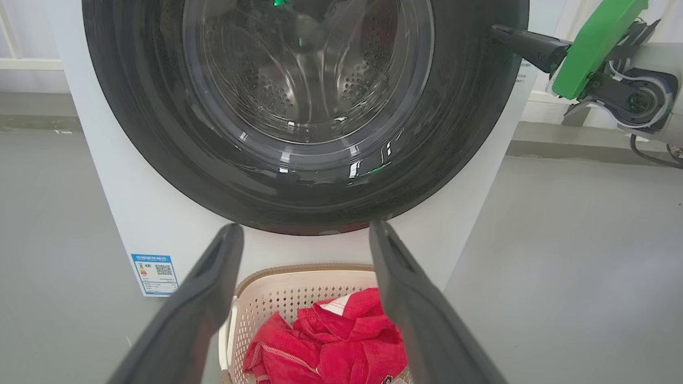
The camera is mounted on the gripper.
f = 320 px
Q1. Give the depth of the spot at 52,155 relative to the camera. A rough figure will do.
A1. 1045 mm

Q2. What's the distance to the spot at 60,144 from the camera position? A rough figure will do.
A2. 1114 mm

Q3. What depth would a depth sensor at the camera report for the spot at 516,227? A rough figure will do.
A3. 973 mm

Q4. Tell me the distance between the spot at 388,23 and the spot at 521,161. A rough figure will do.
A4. 1219 mm

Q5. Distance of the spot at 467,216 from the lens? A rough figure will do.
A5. 550 mm

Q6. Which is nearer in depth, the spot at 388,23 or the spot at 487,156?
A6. the spot at 388,23

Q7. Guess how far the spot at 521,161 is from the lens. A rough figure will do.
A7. 1380 mm

